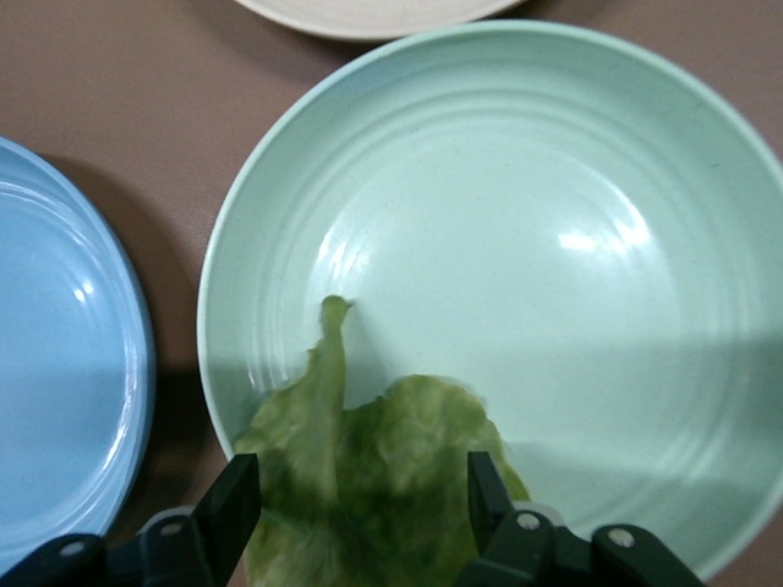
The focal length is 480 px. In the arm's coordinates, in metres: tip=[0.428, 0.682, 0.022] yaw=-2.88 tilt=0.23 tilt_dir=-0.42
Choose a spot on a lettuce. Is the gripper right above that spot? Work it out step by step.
Lettuce: pixel (365, 483)
Spot straight below the gripper: (363, 467)
Offset right in the picture ~ 0.003 m
Offset up in the picture ~ -0.002 m
Picture right, in the arm's axes = (cos(yaw), sin(yaw)) = (cos(-2.88), sin(-2.88)) = (-0.966, -0.259)
Picture up, in the arm's axes = (-sin(yaw), cos(yaw)) = (0.259, -0.966)
Move = offset right * picture right + offset up * picture up = 0.003 * (-0.966, -0.259) + (-0.002) * (0.259, -0.966) = (-0.003, 0.001) m
Target = tip + move = (0.428, 0.682) + (-0.003, 0.001) = (0.425, 0.683) m
Distance to move = sqrt((-0.003)**2 + 0.001**2) = 0.003 m
Lined up (within 0.02 m)? 0.003 < 0.02, so yes
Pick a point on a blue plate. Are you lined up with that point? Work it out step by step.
Blue plate: pixel (77, 366)
Spot straight below the gripper: (363, 467)
Offset right in the picture ~ -0.137 m
Offset up in the picture ~ 0.031 m
Picture right, in the arm's axes = (cos(yaw), sin(yaw)) = (cos(-2.88), sin(-2.88)) = (-0.966, -0.259)
Picture up, in the arm's axes = (-sin(yaw), cos(yaw)) = (0.259, -0.966)
Move = offset right * picture right + offset up * picture up = -0.137 * (-0.966, -0.259) + 0.031 * (0.259, -0.966) = (0.140, 0.006) m
Target = tip + move = (0.428, 0.682) + (0.140, 0.006) = (0.568, 0.688) m
Distance to move = sqrt(0.140**2 + 0.006**2) = 0.140 m
Lined up (within 0.02 m)? 0.140 >= 0.02, so no
